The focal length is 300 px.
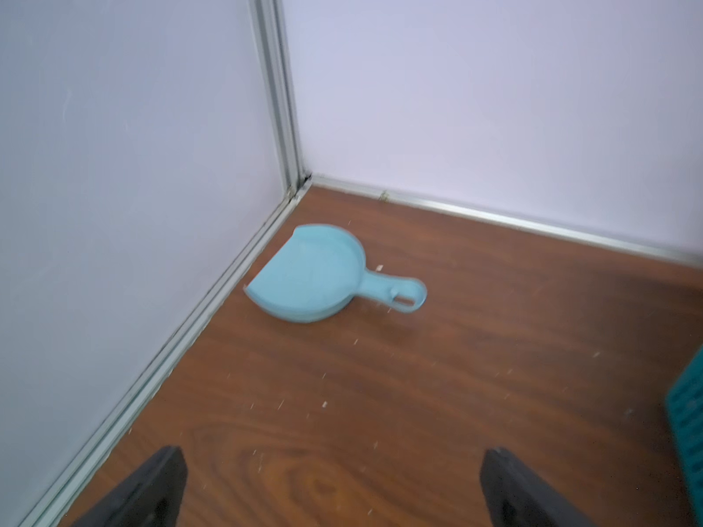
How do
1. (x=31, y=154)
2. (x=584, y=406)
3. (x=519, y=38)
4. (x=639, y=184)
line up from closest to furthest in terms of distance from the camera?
(x=31, y=154) → (x=584, y=406) → (x=519, y=38) → (x=639, y=184)

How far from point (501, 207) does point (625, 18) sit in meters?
0.222

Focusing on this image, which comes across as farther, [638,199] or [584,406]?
[638,199]

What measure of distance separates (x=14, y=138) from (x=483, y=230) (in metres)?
0.486

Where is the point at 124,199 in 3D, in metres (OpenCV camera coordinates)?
(-0.216, -0.057, 0.268)

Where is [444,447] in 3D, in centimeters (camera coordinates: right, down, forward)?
(8.0, 15.0, 25.9)

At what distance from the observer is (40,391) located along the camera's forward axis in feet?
0.748

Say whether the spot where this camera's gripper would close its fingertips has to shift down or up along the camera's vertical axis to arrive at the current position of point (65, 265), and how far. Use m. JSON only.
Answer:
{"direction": "up", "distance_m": 0.052}

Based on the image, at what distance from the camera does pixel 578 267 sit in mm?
397

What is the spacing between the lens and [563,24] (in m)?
0.330

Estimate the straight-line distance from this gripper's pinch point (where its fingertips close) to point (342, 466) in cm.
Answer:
18.6

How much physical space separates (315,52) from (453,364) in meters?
0.417

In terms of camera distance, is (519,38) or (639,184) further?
(639,184)

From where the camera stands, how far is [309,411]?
0.891ft

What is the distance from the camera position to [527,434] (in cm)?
26.7

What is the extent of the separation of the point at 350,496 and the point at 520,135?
1.445 feet

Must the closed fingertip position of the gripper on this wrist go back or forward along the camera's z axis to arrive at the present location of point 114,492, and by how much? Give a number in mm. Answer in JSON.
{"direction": "back", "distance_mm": 28}

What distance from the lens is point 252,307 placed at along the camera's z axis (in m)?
0.344

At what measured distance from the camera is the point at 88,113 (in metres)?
0.228

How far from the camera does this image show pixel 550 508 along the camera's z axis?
0.063 meters

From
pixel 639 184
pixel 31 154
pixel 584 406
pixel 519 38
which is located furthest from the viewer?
pixel 639 184

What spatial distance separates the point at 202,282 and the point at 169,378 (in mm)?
121

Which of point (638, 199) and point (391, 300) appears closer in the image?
point (391, 300)

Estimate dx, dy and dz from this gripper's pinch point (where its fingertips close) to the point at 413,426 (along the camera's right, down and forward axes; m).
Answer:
(0.061, 0.086, 0.175)

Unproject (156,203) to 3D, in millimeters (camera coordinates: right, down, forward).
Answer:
(-206, -58, 299)

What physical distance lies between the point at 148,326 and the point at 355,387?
235mm

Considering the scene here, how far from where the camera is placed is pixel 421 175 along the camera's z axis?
49.4 cm
